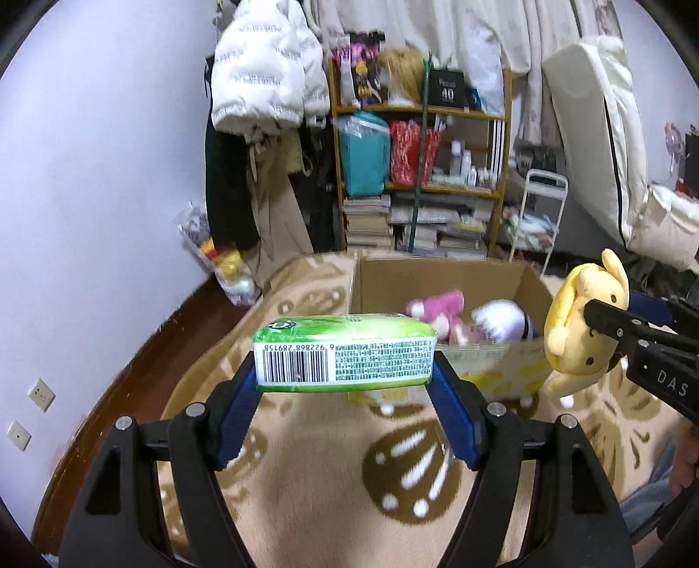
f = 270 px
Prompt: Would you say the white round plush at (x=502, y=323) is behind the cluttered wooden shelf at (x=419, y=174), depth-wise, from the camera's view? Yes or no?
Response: No

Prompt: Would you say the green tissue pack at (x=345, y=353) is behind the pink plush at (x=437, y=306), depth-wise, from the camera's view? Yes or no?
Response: No

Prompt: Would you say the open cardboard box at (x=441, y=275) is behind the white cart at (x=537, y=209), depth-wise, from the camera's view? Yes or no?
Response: No

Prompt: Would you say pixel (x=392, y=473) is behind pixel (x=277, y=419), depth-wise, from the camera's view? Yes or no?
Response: No

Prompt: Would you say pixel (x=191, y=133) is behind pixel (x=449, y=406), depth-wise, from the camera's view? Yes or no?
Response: Yes

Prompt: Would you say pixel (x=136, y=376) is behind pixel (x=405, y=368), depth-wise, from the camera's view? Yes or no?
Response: Yes

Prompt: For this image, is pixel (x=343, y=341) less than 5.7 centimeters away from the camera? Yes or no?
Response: No

